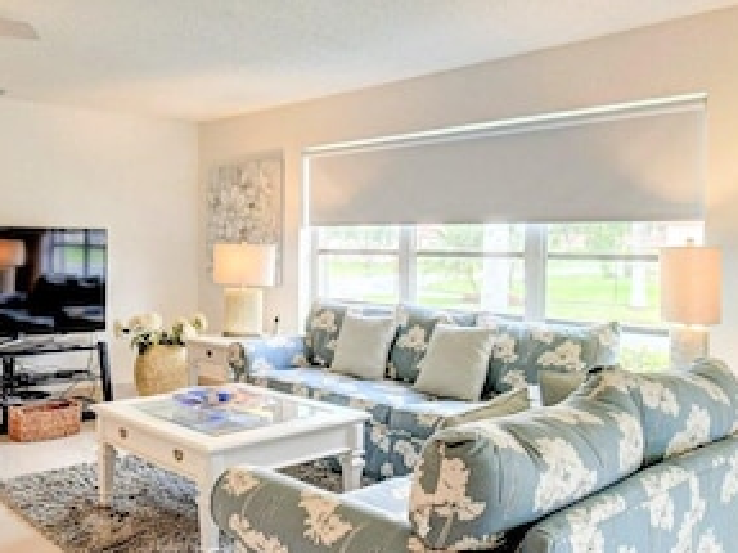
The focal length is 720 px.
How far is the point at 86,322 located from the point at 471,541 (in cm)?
434

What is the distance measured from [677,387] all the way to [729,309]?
1.76m

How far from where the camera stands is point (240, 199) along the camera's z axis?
19.8 feet

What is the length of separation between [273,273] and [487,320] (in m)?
1.87

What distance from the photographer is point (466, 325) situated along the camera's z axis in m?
4.45

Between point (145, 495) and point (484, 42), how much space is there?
3.03 meters

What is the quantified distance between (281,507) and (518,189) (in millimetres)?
3043

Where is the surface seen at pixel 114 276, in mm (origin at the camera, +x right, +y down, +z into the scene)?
(-2208, -2, 5936)

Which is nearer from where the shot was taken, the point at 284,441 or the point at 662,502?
the point at 662,502

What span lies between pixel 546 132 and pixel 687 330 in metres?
1.38

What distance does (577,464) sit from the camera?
1.75 meters

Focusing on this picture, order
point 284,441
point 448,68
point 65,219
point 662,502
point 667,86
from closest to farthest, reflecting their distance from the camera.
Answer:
1. point 662,502
2. point 284,441
3. point 667,86
4. point 448,68
5. point 65,219

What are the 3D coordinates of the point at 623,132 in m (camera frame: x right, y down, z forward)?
(1.30, -0.77, 4.11)

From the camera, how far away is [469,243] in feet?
16.1

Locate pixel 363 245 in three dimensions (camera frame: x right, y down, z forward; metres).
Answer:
(-0.08, -0.24, 5.49)

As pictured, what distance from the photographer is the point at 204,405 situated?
348 centimetres

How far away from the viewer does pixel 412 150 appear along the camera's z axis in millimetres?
5028

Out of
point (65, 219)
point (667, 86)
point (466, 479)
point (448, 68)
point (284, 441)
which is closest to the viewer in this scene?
point (466, 479)

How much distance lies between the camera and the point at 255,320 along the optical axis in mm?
5368

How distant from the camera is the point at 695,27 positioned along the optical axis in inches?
150

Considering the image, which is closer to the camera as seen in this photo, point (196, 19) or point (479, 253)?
point (196, 19)

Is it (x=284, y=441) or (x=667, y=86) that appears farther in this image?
(x=667, y=86)

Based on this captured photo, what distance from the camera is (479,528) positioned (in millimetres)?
1582
